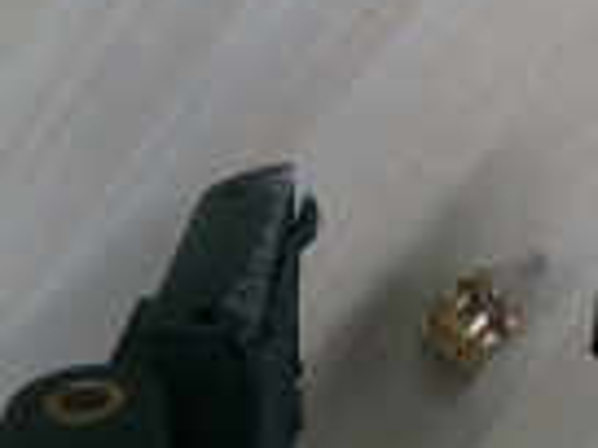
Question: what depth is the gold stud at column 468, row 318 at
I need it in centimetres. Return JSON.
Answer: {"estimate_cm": 12.3}

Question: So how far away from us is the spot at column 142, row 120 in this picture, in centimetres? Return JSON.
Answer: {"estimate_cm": 13.4}

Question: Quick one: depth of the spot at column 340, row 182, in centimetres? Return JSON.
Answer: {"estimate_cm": 13.1}

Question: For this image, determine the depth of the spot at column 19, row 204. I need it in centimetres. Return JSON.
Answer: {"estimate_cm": 13.4}

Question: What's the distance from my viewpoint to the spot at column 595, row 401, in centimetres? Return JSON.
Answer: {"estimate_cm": 12.5}

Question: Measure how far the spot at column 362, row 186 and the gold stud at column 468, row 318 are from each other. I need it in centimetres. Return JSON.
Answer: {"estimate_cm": 2.3}

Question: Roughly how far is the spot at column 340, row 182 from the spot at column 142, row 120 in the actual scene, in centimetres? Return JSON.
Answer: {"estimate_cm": 2.9}

